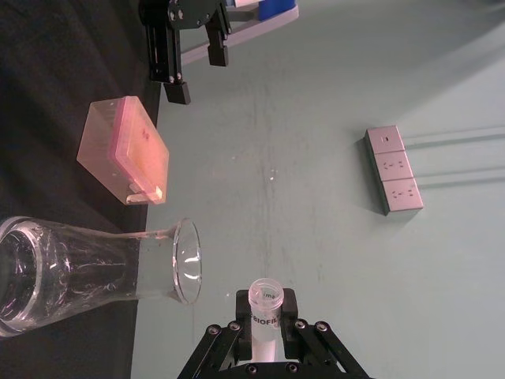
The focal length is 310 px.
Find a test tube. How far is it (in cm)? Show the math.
Pixel: (265, 291)
Edges: (252, 320), (279, 320)
Apparent size = 279 - 252 = 27 px
Physical size ≈ 1.3 cm
Depth = focal length * physical size / apparent size = 310 * 1.3 / 27 = 14.9 cm
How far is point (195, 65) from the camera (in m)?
1.09
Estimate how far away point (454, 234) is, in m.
0.76
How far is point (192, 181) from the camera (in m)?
0.89
